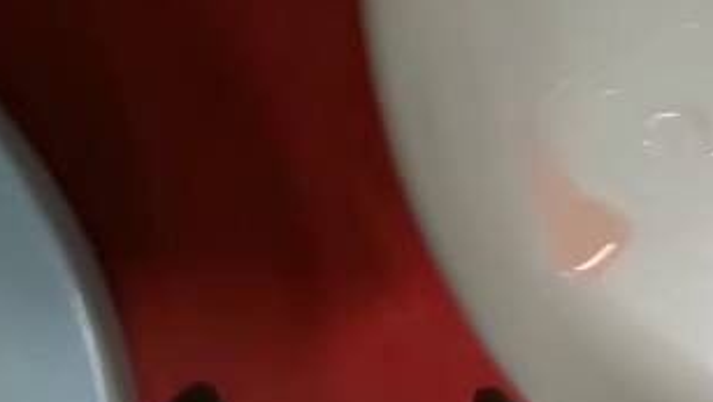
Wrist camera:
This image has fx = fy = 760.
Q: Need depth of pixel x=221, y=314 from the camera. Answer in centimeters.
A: 12.7
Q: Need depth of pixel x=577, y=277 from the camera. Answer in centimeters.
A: 10.7
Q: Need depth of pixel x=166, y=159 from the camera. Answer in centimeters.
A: 12.3
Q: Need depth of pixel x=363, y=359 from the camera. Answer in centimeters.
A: 12.6
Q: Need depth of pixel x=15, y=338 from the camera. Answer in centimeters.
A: 13.0
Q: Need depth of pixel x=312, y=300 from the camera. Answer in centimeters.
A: 12.4
